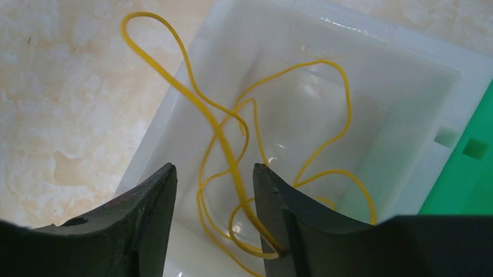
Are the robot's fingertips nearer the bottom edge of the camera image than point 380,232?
No.
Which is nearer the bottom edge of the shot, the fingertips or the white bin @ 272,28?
The fingertips.
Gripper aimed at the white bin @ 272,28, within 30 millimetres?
No.
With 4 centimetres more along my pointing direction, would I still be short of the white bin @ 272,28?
Yes.
